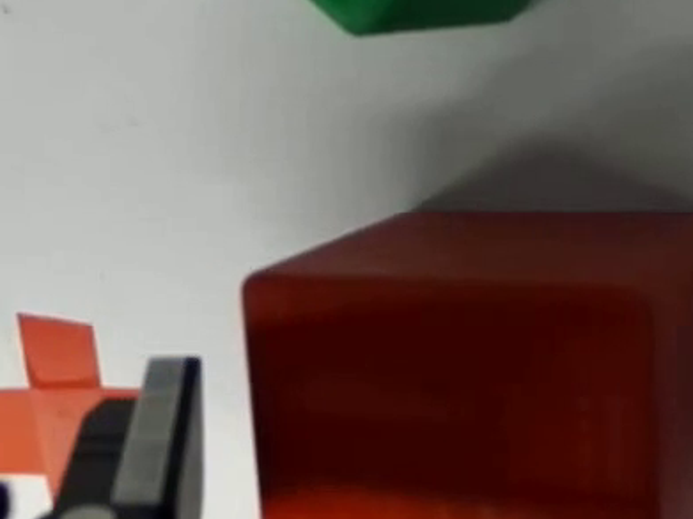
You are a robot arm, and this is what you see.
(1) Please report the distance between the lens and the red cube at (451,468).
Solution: I'd estimate 136 millimetres.
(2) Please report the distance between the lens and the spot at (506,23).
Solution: I'd estimate 176 millimetres.
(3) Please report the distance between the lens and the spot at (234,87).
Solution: I'd estimate 199 millimetres.
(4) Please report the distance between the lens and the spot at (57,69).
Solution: I'd estimate 216 millimetres.
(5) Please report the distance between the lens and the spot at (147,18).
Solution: I'd estimate 204 millimetres.
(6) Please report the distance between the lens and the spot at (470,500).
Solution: I'd estimate 136 millimetres.
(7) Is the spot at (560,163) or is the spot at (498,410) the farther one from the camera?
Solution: The spot at (560,163), by depth.
